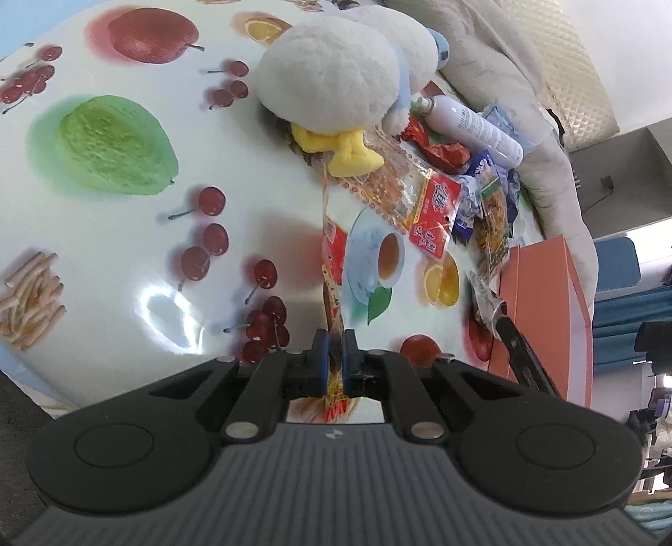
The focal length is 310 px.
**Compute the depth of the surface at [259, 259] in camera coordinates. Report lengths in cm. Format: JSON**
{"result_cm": 20.4}

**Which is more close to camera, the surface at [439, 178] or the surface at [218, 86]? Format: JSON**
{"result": "surface at [218, 86]"}

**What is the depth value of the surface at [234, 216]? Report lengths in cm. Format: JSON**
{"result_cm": 20.0}

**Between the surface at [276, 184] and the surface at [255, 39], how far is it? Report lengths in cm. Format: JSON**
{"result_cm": 17.2}

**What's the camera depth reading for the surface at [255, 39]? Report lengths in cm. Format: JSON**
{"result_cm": 25.3}

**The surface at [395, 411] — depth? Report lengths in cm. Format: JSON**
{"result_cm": 6.8}

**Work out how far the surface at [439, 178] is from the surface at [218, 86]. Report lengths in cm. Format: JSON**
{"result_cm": 26.7}

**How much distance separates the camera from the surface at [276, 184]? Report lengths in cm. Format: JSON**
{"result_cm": 23.3}

